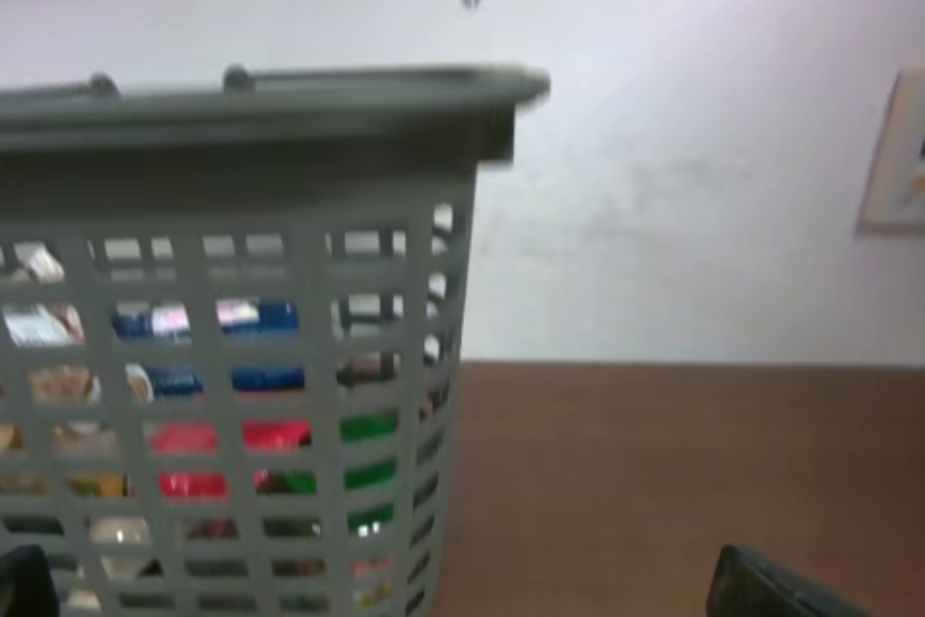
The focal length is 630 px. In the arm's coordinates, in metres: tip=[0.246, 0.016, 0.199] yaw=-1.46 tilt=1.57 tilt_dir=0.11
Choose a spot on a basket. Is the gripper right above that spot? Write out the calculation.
Basket: pixel (223, 231)
Spot straight below the gripper: below the picture
Gap right in the picture: about -0.048 m
Gap up in the picture: about 0.112 m
Picture right, in the arm's axes = (cos(yaw), sin(yaw)) = (cos(-1.46), sin(-1.46)) = (0.111, -0.994)
Picture up, in the arm's axes = (-sin(yaw), cos(yaw)) = (0.994, 0.111)
Move = gap right * picture right + gap up * picture up = -0.048 * (0.111, -0.994) + 0.112 * (0.994, 0.111) = (0.106, 0.060) m
New position = tip + move = (0.246, 0.016) + (0.106, 0.060) = (0.352, 0.076) m
Length of the move = sqrt(0.106^2 + 0.060^2) = 0.122 m
Lined up (within 0.02 m)? 0.122 >= 0.02, so no
